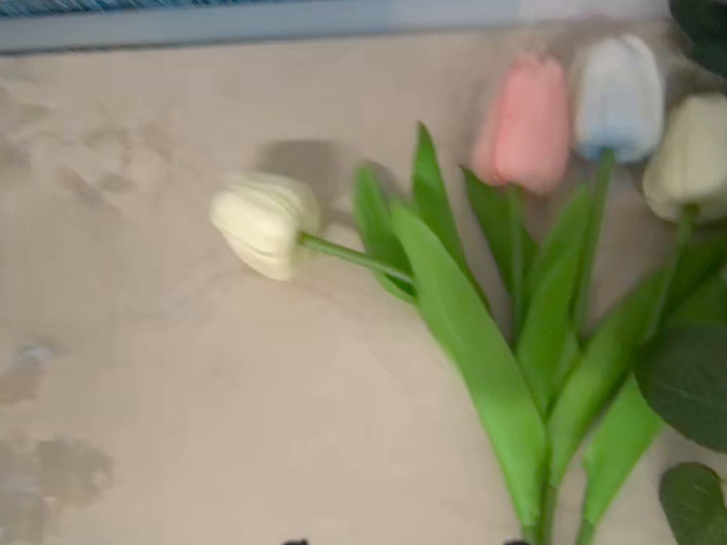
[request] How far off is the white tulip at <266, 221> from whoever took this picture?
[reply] It's about 7.7 in away.
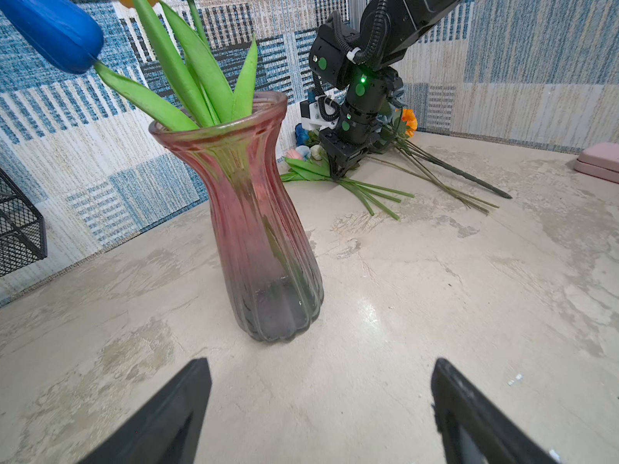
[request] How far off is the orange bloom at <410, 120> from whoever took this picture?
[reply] It's about 25.0 in away.
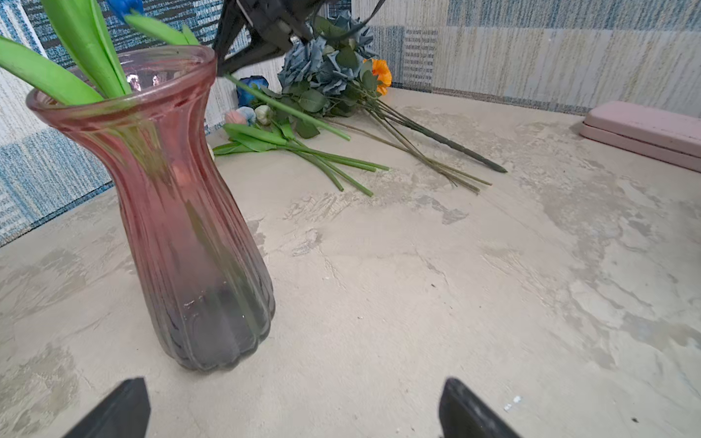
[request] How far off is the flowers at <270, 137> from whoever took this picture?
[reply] It's about 21.0 in away.
